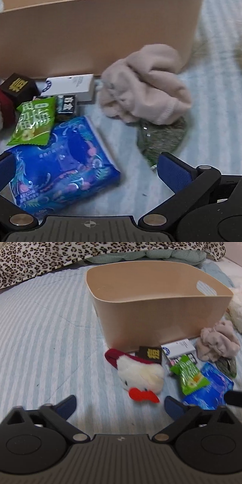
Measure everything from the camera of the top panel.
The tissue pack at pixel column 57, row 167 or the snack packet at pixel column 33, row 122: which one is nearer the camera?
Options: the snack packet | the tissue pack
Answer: the tissue pack
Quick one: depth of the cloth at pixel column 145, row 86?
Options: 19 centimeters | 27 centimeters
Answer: 19 centimeters
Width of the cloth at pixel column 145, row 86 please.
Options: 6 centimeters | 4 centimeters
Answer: 6 centimeters
